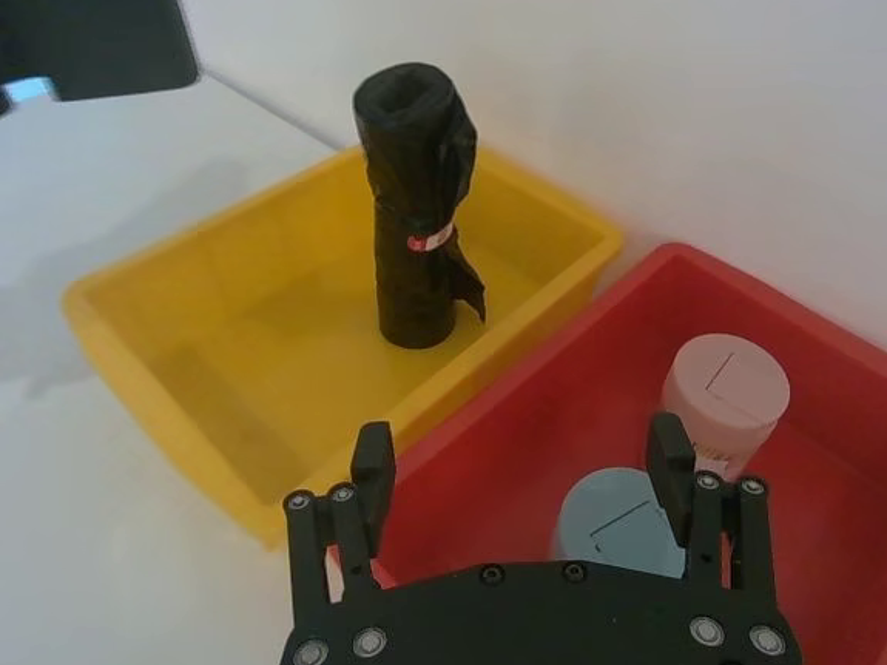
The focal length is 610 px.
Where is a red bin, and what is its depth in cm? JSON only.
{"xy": [866, 397], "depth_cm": 29.1}
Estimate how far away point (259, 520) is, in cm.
22.3
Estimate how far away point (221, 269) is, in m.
0.35
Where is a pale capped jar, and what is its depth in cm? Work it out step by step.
Position in the image: (725, 391)
Edge pixels: (672, 363), (768, 435)
Apparent span = √((768 − 672)² + (435 − 363)²) = 120 px
Physical span ≈ 4.8 cm
Distance = focal length × physical span / apparent span = 610 × 4.8 / 120 = 24.4 cm
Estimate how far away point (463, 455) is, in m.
0.26
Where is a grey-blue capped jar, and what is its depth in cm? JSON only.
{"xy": [617, 522], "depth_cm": 21.1}
